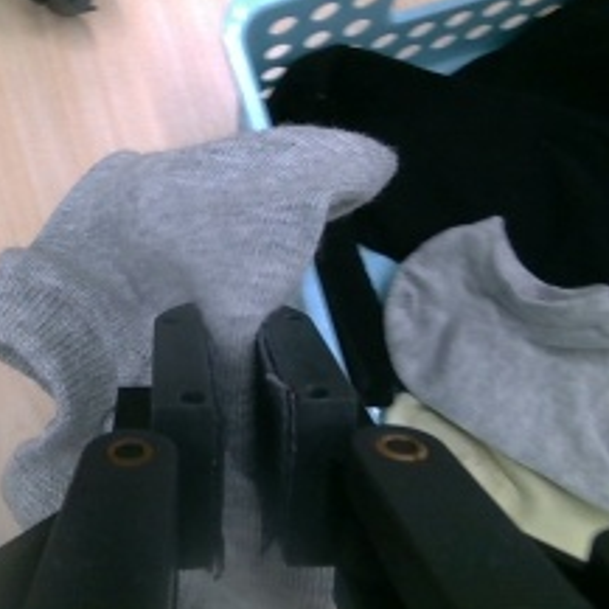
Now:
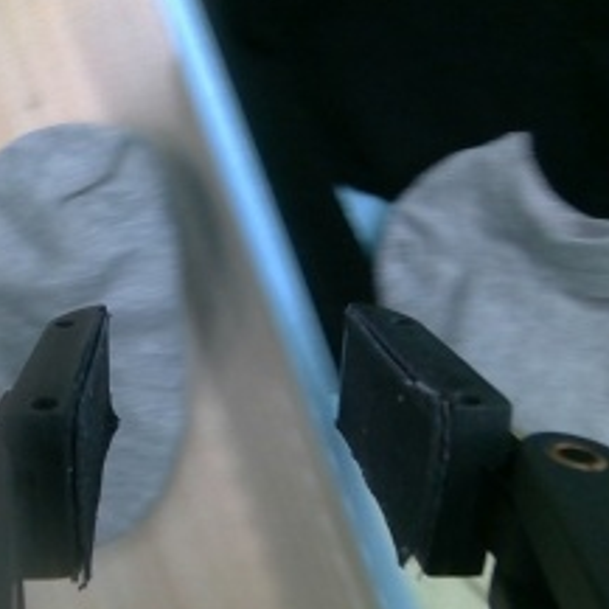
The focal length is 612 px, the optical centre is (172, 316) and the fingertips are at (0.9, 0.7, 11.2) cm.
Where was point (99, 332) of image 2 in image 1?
[203, 329]
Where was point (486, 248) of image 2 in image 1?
[469, 302]
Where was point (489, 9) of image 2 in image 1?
[481, 120]
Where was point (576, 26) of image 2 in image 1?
[545, 138]
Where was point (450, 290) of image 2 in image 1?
[439, 332]
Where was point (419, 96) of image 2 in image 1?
[425, 182]
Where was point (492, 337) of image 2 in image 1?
[469, 370]
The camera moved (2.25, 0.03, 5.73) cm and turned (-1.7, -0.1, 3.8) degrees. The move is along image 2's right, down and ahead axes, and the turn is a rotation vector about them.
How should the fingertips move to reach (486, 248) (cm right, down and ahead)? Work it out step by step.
Same point in image 1: (469, 302)
Lens distortion: small
Corrected for the turn = (469, 302) rotated by (1.7, 0.1, -3.8) degrees = (469, 264)
Shift in x = 469 − 486 = -17 px
Pixels from centre = 469 − 172 = 297 px
Depth = (focal length × move right − pixels from centre × move ahead) ÷ shift = (612 × 2.25 − 297 × 5.73) ÷ (-17) = (1377 − 1701.81) ÷ (-17) = -324.81 ÷ (-17) = 19.1 cm
Right of the camera = (x − centre x) × depth ÷ focal length = (486 − 172) × 19.1 ÷ 612 = 9.8 cm
Down from the camera = (y − centre y) × depth ÷ focal length = (248 − 316) × 19.1 ÷ 612 = -2.1 cm
From the fingertips = (right, down, depth) − fingertips = (9.8, -2.1, 19.1) − (0.9, 0.7, 11.2) = (8.9, -2.8, 7.9) cm
Is that point where the fingertips would close? no
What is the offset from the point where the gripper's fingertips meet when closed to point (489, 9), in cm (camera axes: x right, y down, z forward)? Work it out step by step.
Same point in image 1: (481, 120)
Lens distortion: small
Corrected for the turn = (481, 120) rotated by (1.7, 0.1, -3.8) degrees = (471, 79)
Shift in y = 79 − 9 = 70 px
Pixels from centre = 79 − 316 = -237 px
Depth = (focal length × move down − pixels from centre × move ahead) ÷ shift = (612 × 0.03 − (-237) × 5.73) ÷ 70 = (18.36 − (-1358.01)) ÷ 70 = 1376.37 ÷ 70 = 19.7 cm
Right of the camera ≈ 10.3 cm
Down from the camera ≈ -10.0 cm
From the fingertips = (right, down, depth) − fingertips = (10.3, -10.0, 19.7) − (0.9, 0.7, 11.2) = (9.4, -10.7, 8.5) cm
Is that point where the fingertips would close? no
